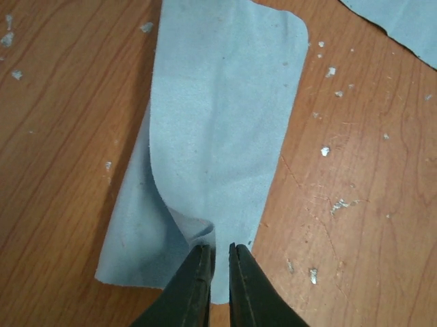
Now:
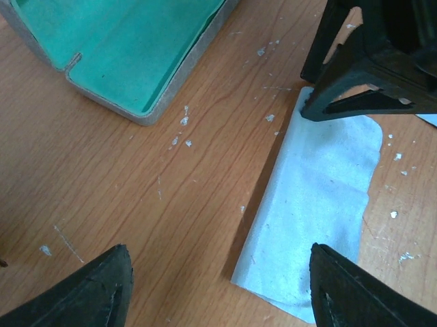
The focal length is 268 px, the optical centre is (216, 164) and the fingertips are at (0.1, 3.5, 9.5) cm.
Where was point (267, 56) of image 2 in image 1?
out of view
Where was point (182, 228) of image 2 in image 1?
[15, 205]
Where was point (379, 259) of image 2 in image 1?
[305, 213]
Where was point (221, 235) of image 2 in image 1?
[77, 208]
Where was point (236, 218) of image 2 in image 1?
[99, 180]
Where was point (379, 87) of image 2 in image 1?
out of view
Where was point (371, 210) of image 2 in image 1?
[294, 149]
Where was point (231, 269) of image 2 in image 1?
[94, 255]
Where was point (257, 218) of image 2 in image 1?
[126, 176]
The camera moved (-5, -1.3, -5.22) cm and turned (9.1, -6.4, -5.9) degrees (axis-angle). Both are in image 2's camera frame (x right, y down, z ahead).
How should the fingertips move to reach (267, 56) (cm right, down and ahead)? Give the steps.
In image 1: out of view, so can't triangulate
Depth ≈ 20.3 cm
Right of the camera = (x − centre x) × depth ÷ focal length = (267 − 216) × 20.3 ÷ 268 = 3.9 cm
Down from the camera = (y − centre y) × depth ÷ focal length = (56 − 164) × 20.3 ÷ 268 = -8.2 cm
Offset = (right, down, depth) − fingertips = (3.9, -8.2, 20.3) − (0.1, 3.5, 9.5) = (3.8, -11.7, 10.8) cm
Would the fingertips close on that exact spot? no
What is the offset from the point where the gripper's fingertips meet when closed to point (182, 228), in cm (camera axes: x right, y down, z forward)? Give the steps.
In image 1: (15, 205)
Lens distortion: small
Without the rotation = (15, 205) rotated by (-9.1, 6.4, 5.9) degrees = (48, 226)
Disparity in x = 48 − 182 = -134 px
Pixels from centre = 48 − 216 = -168 px
Depth = (focal length × move right − pixels from centre × move ahead) ÷ disparity = (268 × (-5) − (-168) × (-5.22)) ÷ (-134) = (-1340 − 876.96) ÷ (-134) = -2216.96 ÷ (-134) = 16.5 cm
Right of the camera = (x − centre x) × depth ÷ focal length = (182 − 216) × 16.5 ÷ 268 = -2.1 cm
Down from the camera = (y − centre y) × depth ÷ focal length = (228 − 164) × 16.5 ÷ 268 = 3.9 cm
Offset = (right, down, depth) − fingertips = (-2.1, 3.9, 16.5) − (0.1, 3.5, 9.5) = (-2.2, 0.4, 7.0) cm
Would the fingertips close on that exact spot? no
